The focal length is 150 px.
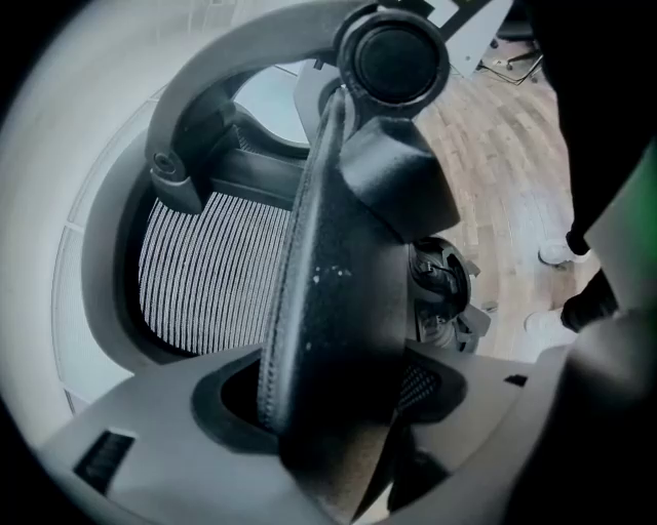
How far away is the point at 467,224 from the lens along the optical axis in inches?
29.00
